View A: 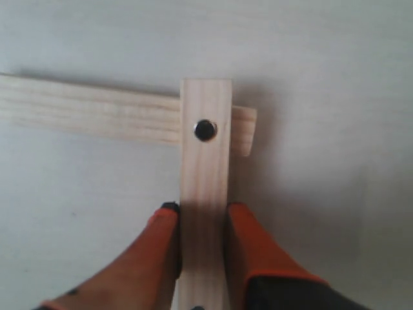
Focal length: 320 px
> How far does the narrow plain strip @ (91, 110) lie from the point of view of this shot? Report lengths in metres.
0.122
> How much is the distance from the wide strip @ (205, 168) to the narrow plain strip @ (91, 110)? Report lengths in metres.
0.051
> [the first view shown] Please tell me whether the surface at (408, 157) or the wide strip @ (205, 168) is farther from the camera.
surface at (408, 157)
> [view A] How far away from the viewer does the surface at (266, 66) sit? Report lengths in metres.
0.126
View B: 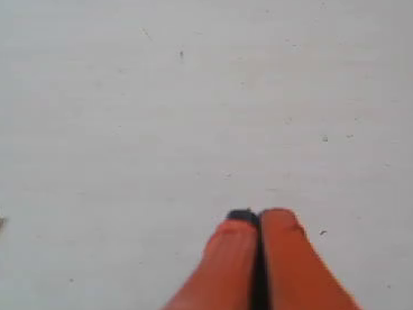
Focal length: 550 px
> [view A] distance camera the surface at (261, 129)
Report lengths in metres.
0.130
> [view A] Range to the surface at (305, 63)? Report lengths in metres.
0.125
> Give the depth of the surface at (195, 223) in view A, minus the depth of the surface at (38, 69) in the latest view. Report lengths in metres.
-0.417
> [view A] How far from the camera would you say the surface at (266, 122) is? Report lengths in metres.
0.129
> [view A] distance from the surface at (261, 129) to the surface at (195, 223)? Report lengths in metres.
0.047
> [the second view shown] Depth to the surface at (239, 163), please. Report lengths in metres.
0.398
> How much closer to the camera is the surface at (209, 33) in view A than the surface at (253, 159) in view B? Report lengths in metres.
0.275
